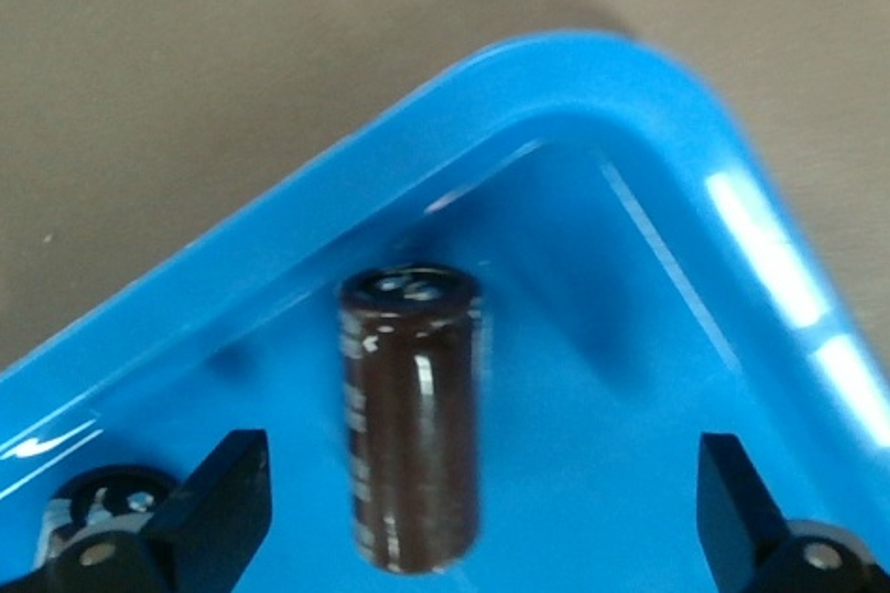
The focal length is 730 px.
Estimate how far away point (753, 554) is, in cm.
11.4
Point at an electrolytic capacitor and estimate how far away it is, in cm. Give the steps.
Location: (412, 415)
Edge pixels: (408, 265), (422, 573)
Size in the image = √((422 - 408)² + (573 - 265)²) = 308 px
Actual size ≈ 6.4 cm
Distance from the camera = focal length · actual size / size in the image = 730 · 6.4 / 308 = 15.2 cm
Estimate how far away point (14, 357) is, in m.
0.17
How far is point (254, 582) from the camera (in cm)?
18.6
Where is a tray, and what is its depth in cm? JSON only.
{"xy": [748, 228], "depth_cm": 13.1}
